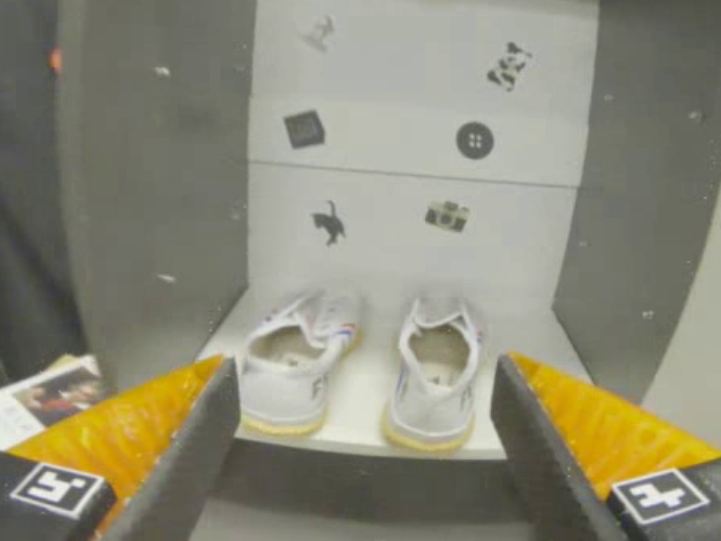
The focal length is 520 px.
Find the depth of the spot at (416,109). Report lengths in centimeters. 49
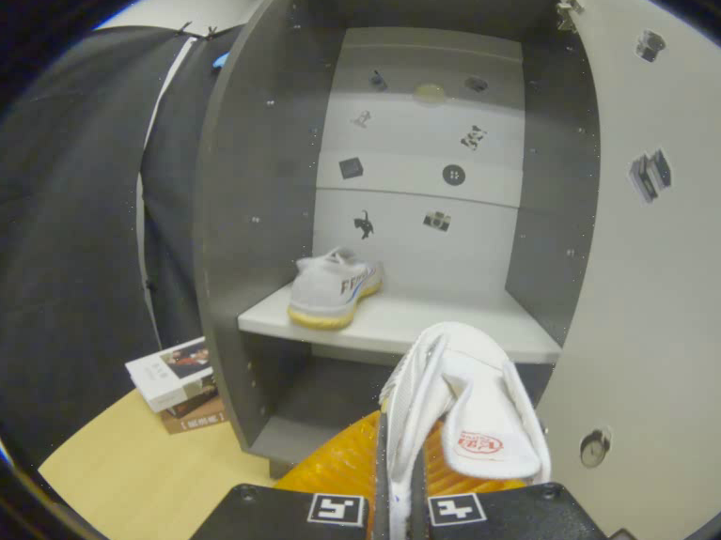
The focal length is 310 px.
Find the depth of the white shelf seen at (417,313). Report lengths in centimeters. 36
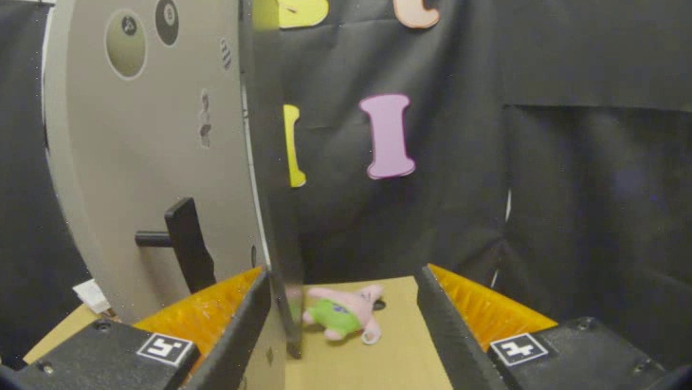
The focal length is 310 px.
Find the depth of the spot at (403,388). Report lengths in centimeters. 54
